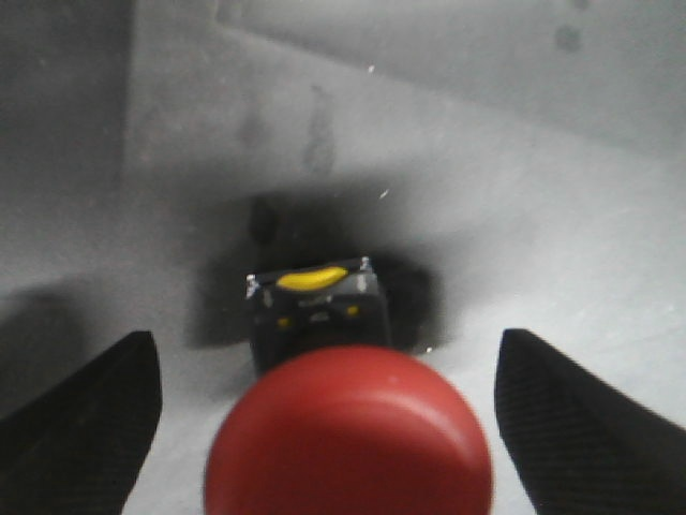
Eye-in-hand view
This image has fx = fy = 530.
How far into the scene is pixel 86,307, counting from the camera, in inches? Roughly 5.5in
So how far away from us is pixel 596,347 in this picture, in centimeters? Roughly 15.7cm
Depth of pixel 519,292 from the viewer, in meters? Roughly 0.153m
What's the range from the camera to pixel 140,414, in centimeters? Roughly 10.9cm
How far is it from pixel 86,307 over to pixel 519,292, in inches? Roughly 4.7in
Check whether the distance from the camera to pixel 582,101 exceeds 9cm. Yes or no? Yes
